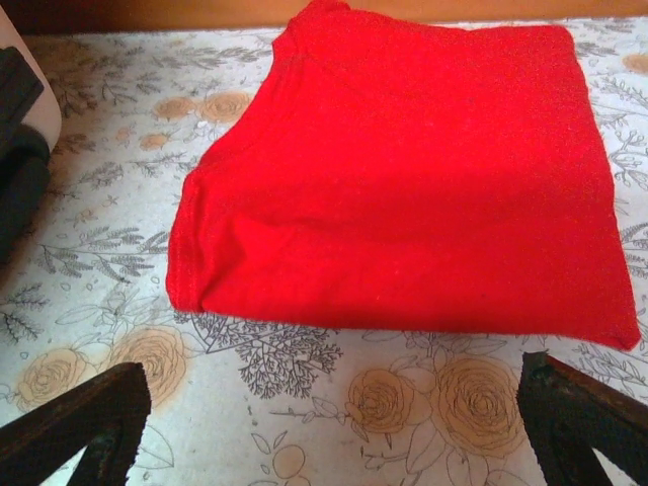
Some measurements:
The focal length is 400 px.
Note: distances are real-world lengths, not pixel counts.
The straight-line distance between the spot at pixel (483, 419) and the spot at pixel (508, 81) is 0.221 meters.
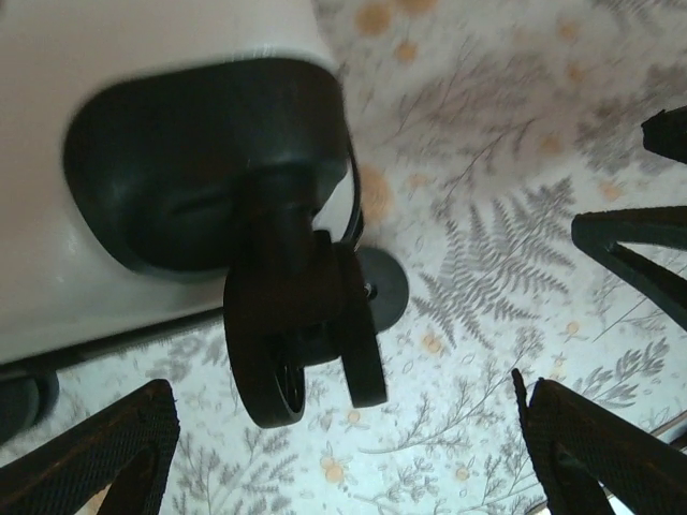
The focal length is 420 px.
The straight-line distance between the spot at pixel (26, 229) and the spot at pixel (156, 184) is 0.033 meters.
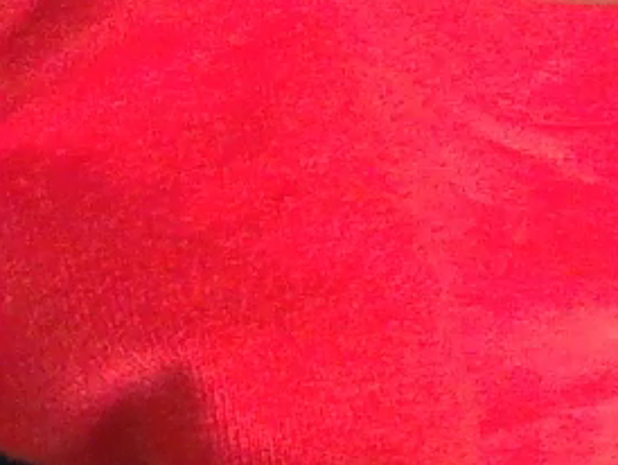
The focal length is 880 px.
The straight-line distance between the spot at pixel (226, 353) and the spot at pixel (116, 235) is 0.024 meters.
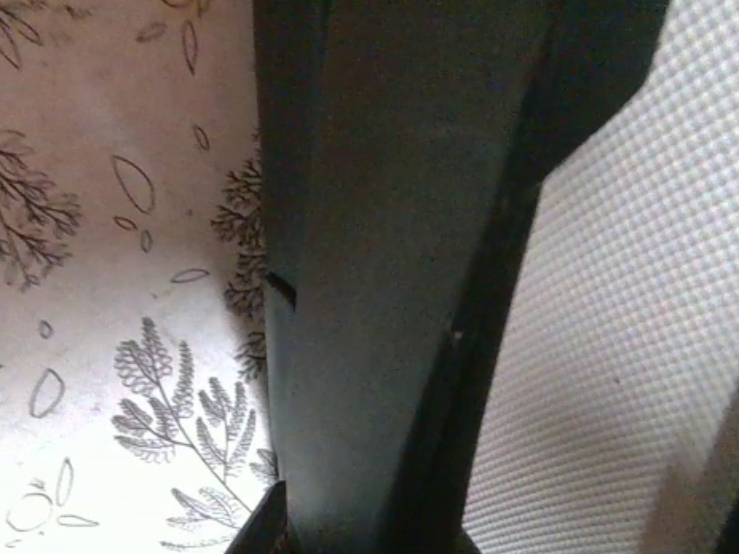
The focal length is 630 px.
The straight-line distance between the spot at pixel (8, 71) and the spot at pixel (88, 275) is 0.033 meters.
